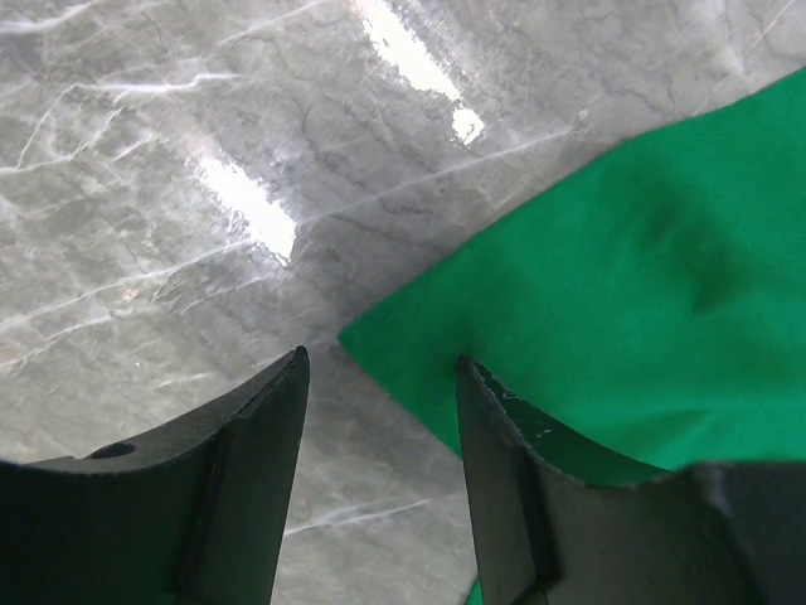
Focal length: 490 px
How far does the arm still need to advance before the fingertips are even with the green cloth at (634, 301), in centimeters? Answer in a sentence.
For the fingertips to be even with the green cloth at (634, 301), the arm must advance 1.6 cm.

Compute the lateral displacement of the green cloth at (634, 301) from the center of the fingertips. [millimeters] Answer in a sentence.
Taken left-right from the claw, the green cloth at (634, 301) is located 77 mm to the right.

